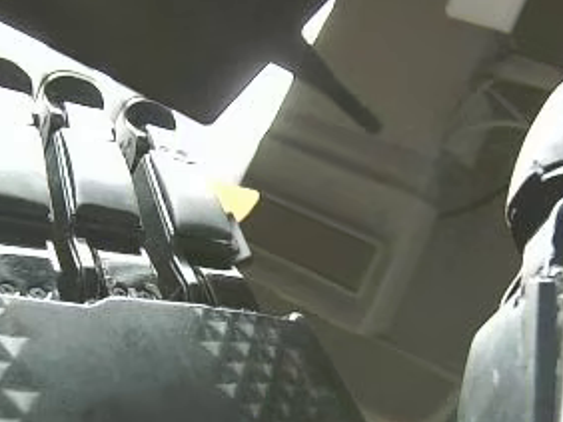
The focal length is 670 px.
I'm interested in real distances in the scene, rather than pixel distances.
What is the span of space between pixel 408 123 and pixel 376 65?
22.5 centimetres

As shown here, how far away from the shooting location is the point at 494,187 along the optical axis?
2.259 m

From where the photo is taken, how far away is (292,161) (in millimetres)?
2363

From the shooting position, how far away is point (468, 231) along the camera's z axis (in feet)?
7.681

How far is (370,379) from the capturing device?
2.373 metres

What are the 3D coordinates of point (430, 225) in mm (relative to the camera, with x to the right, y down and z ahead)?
(503, 50, 2288)

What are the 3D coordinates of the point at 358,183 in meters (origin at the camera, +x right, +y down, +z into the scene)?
(0.262, -0.093, 2.321)

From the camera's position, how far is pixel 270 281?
2.377 metres

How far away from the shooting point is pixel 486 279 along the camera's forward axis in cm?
232.7

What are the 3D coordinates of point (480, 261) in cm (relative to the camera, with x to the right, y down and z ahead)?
(68.8, 17.6, 233.3)

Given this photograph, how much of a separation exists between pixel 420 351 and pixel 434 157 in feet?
2.241

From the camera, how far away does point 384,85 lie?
2.304m

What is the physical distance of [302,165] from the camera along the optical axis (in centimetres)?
235.6

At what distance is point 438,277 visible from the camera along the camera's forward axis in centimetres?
236.4

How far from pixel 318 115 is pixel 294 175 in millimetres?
221
